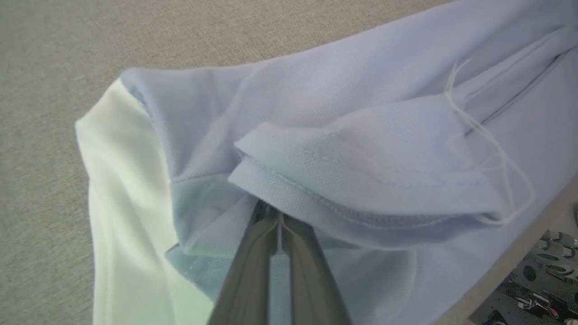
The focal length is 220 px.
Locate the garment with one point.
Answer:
[361, 149]

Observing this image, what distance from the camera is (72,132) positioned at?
0.133 m

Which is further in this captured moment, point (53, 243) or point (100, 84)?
point (100, 84)

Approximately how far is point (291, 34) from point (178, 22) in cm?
9.0

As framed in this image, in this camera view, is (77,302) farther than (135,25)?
No

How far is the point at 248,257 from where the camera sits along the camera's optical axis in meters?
0.064

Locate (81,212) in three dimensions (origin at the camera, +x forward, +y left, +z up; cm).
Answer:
(11.8, 11.3, -3.1)

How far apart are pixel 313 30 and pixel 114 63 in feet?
0.488

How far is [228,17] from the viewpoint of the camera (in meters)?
0.176

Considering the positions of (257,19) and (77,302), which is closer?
(77,302)

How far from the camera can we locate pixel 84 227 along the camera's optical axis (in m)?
0.116

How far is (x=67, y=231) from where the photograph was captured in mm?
115

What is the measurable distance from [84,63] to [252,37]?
0.123 meters

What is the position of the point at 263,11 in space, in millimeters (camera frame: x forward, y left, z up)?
(180, 20, 118)

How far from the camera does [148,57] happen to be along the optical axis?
0.158m

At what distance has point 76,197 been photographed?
0.120 metres

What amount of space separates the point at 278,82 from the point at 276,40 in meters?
0.053

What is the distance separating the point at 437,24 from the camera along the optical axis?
0.168 m
